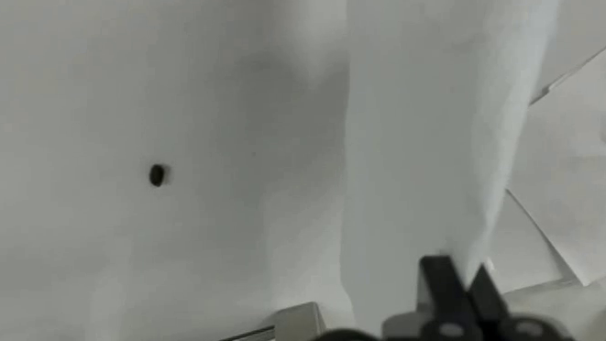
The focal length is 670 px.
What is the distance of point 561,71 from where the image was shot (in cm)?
29.6

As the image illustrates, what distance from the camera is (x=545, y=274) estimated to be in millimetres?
362

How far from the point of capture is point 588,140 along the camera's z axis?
0.315 metres

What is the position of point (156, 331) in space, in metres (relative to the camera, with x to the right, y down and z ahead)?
(-0.080, 0.089, 0.366)

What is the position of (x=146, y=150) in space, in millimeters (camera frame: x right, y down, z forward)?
(-69, -8, 301)

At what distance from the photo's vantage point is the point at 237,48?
278 millimetres

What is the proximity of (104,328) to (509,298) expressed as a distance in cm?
22.3

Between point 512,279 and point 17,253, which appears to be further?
point 512,279

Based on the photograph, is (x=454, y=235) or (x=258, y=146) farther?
(x=258, y=146)

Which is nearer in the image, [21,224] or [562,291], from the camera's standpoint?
[21,224]

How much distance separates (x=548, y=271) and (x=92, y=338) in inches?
9.92

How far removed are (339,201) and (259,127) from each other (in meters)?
0.057

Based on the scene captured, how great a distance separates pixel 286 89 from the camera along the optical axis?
29.1cm

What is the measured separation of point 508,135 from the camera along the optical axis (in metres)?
0.151

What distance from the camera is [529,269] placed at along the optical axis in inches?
14.21

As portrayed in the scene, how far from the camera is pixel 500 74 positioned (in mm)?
147

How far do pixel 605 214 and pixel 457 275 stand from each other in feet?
0.717
